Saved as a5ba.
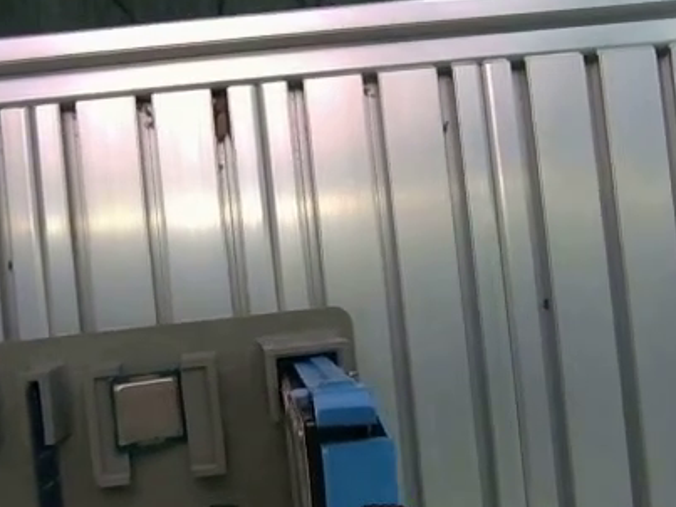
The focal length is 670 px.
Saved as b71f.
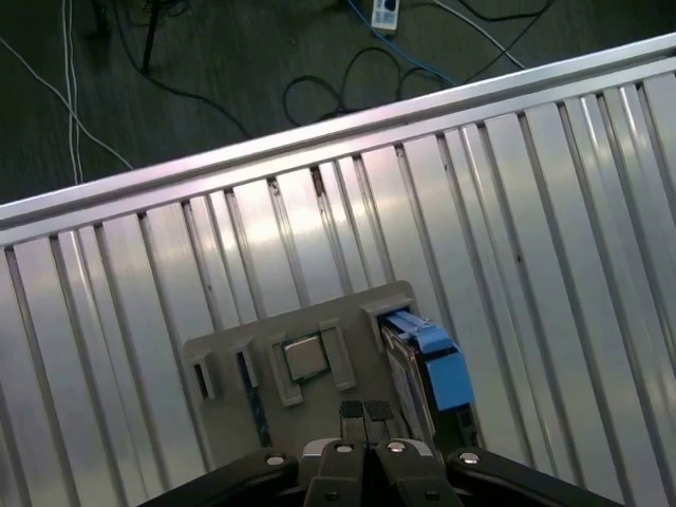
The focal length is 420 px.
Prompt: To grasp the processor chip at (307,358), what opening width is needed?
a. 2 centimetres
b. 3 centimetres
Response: b

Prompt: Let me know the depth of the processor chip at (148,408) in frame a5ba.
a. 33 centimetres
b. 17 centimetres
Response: a

